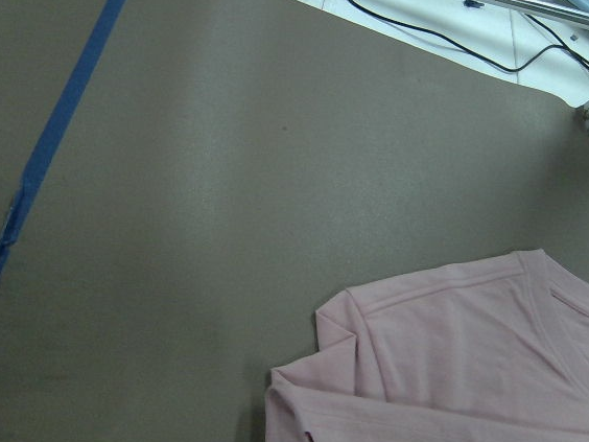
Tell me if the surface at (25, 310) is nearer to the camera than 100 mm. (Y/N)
N
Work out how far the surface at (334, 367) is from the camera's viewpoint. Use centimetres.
The surface at (334, 367) sits about 25.2 cm away.
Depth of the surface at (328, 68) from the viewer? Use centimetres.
Depth: 34.0 cm.
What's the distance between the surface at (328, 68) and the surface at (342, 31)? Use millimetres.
Around 41 mm.
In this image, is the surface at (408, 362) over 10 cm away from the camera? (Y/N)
Y
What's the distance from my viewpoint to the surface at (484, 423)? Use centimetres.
Roughly 26.5 cm from the viewpoint.
